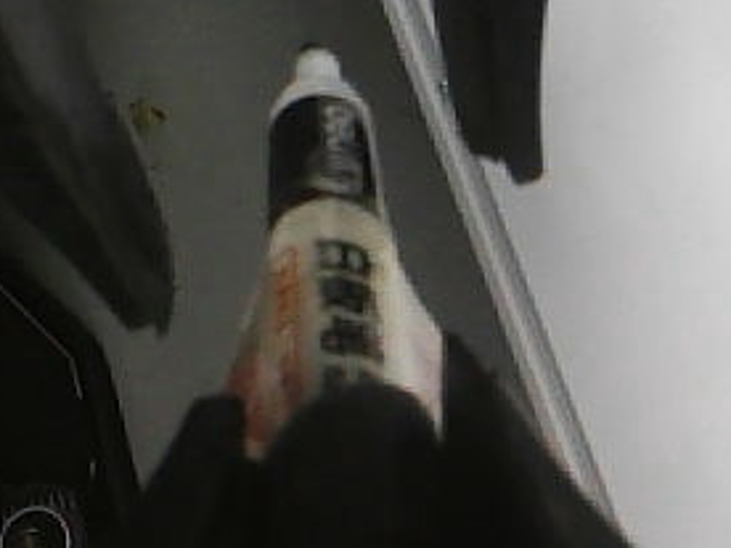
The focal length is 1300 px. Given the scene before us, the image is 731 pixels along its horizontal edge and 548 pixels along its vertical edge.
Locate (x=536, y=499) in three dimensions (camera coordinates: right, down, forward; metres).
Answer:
(0.012, 0.015, 0.092)

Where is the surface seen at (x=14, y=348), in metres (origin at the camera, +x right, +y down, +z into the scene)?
(-0.273, 0.057, 1.020)

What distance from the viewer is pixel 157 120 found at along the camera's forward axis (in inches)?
47.30

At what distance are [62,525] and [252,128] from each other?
423 millimetres

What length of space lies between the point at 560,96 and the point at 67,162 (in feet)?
1.021

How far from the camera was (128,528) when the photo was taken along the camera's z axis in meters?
0.090

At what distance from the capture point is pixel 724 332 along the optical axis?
411 mm

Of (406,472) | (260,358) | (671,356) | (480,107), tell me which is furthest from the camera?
(671,356)

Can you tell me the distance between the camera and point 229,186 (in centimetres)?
118.9

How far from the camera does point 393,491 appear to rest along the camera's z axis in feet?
0.310

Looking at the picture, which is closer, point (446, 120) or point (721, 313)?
point (721, 313)

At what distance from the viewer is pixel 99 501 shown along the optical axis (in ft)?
3.327

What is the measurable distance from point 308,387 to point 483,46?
59 mm

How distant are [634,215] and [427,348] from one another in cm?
30.1

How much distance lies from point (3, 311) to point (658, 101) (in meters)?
0.726

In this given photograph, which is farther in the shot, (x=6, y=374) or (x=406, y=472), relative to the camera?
(x=6, y=374)

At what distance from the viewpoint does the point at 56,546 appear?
931mm

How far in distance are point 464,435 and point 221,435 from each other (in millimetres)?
19

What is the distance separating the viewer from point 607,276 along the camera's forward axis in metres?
0.444

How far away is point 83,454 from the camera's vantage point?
1017 mm

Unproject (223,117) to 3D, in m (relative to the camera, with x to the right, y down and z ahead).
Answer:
(-0.132, -0.145, 1.206)

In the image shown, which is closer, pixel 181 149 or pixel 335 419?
pixel 335 419

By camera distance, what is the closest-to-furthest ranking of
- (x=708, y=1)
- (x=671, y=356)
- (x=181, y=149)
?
(x=708, y=1)
(x=671, y=356)
(x=181, y=149)
